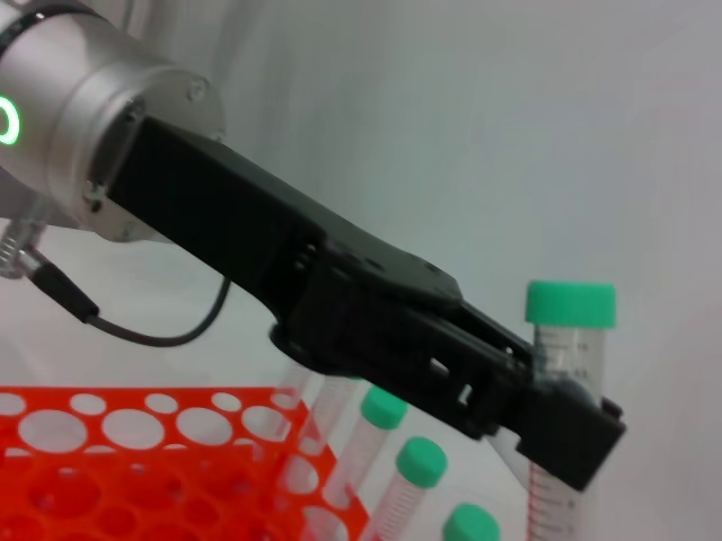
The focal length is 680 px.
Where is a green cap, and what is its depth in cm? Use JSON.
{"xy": [422, 462], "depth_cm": 28.7}
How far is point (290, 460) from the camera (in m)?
0.366
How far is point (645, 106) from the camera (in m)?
0.481
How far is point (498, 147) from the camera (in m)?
0.590
